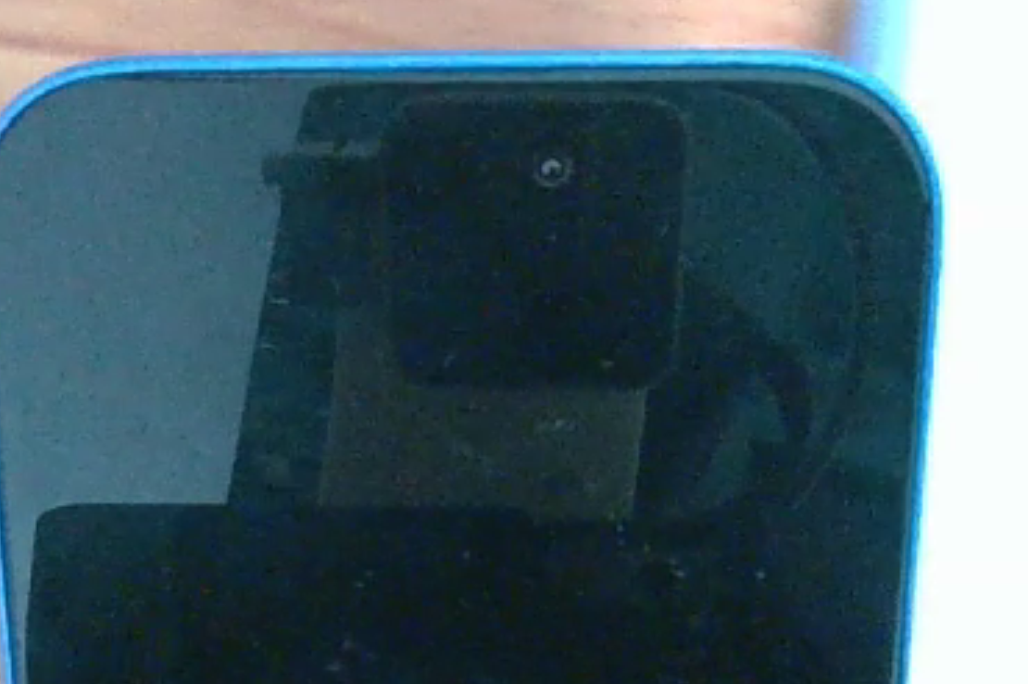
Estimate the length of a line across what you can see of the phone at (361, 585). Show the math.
Physical size: about 6.9 cm
Opposite edges: (0, 588), (903, 582)
Apparent size = sqrt((903 - 0)^2 + (588 - 582)^2) = 903 px
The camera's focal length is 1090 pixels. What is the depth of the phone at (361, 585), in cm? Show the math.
Distance = focal length * physical size / apparent size = 1090 * 6.9 / 903 = 8.3 cm
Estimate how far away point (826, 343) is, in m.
0.08
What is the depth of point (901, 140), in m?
0.08
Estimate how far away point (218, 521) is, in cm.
8.2
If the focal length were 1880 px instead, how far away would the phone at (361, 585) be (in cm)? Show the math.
Distance = focal length * physical size / apparent size = 1880 * 6.9 / 903 = 14.4 cm
